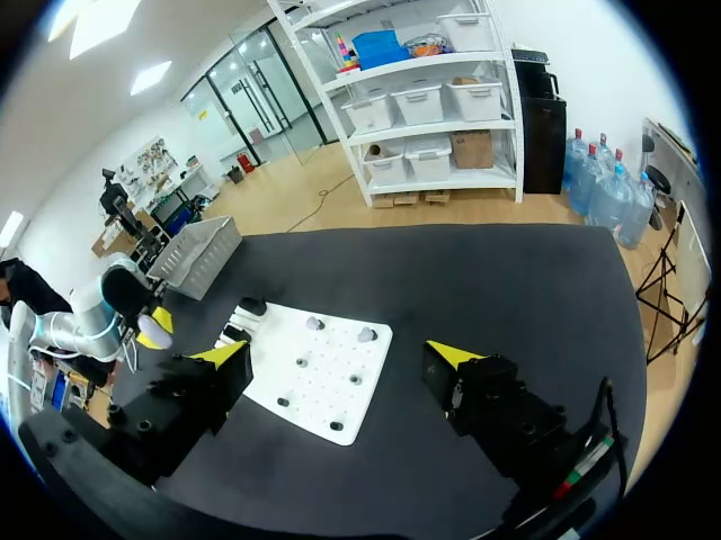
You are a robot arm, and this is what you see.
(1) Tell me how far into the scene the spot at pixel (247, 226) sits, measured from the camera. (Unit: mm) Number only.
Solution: 2515
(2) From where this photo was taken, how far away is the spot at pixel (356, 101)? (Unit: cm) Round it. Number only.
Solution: 127
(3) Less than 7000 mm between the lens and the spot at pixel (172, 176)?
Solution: Yes
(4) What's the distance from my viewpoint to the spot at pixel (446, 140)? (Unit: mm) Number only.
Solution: 1318
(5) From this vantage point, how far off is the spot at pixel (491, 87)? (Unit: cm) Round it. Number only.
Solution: 79
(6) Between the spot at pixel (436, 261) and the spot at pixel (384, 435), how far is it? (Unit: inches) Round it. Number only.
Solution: 10
